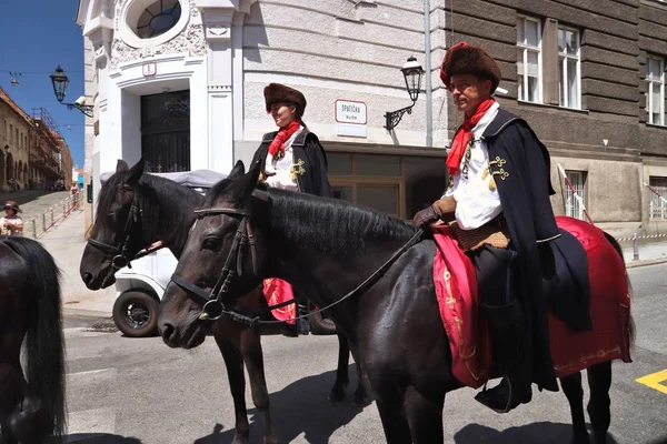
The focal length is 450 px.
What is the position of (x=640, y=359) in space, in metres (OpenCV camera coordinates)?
(3.59, 1.60, 5.29)

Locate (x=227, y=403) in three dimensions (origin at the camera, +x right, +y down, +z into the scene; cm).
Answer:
(-103, 176, 439)

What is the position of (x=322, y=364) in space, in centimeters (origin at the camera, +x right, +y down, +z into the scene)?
(-13, 171, 543)

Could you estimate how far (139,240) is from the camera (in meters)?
3.51

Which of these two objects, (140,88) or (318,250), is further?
(140,88)

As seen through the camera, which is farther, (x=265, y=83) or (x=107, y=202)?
(x=265, y=83)

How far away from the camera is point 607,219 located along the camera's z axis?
15828 mm

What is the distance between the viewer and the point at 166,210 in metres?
3.56

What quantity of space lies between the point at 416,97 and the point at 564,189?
22.1 ft

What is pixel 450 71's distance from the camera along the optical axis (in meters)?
2.46

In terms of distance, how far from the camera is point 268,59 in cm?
1061

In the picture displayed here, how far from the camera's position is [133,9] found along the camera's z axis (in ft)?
36.2

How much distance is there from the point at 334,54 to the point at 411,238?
9.92 m

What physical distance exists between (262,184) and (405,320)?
99cm

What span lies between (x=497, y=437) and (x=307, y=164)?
2.68 meters

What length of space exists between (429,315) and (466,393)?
2657 mm

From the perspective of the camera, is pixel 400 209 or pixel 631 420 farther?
pixel 400 209

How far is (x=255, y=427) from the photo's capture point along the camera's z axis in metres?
3.93

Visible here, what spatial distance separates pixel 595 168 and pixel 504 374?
51.2 feet

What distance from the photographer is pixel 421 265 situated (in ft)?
7.72

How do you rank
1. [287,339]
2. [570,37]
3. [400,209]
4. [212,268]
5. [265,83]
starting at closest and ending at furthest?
1. [212,268]
2. [287,339]
3. [265,83]
4. [400,209]
5. [570,37]

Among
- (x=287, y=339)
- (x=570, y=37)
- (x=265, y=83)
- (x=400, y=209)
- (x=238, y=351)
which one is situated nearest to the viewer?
(x=238, y=351)

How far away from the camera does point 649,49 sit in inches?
679
